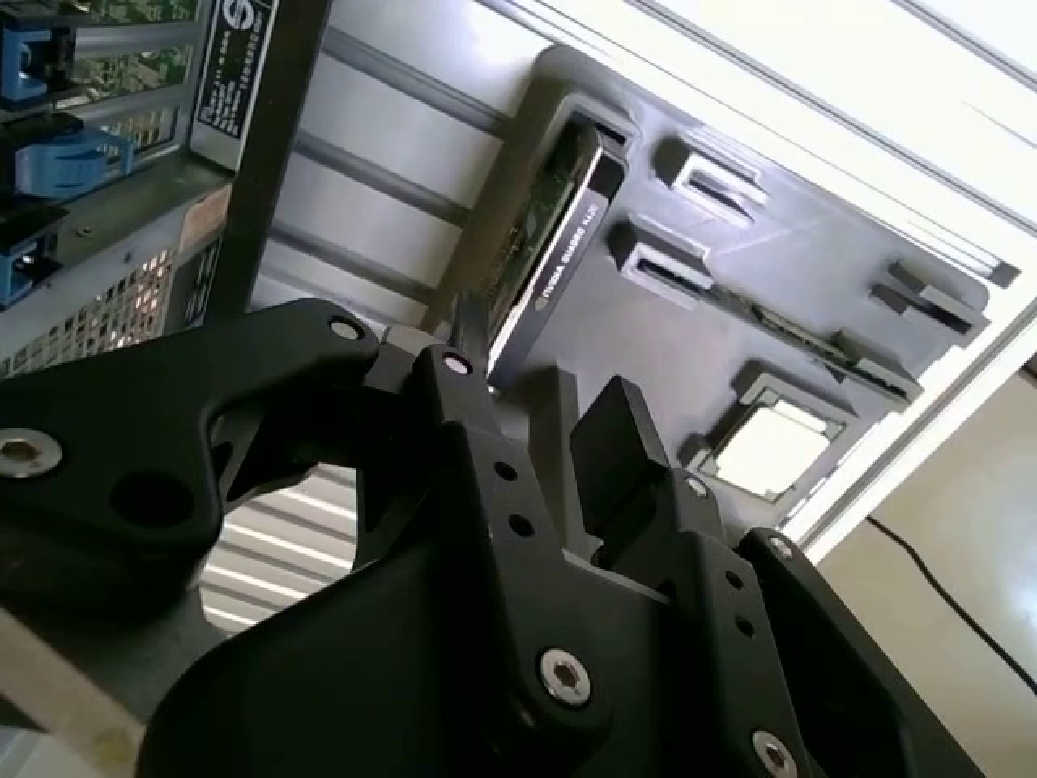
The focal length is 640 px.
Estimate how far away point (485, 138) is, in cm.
24.8
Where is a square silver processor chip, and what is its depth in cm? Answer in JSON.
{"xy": [780, 438], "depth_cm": 29.5}
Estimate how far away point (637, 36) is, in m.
0.229
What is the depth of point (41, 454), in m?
0.061
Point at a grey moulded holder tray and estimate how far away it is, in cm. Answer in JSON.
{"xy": [721, 268], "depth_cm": 26.8}
